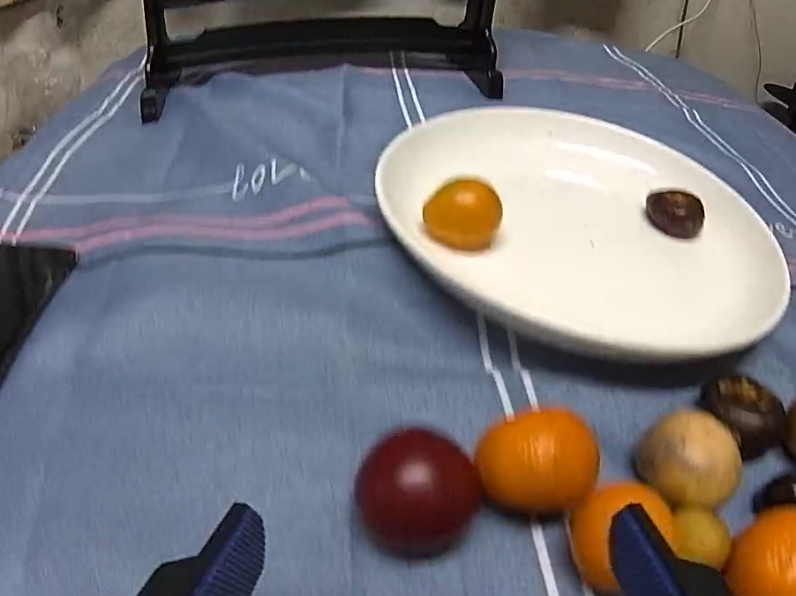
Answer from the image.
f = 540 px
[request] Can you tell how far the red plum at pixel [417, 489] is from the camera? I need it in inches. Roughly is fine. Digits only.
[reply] 6
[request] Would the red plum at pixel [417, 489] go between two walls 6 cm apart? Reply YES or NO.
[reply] YES
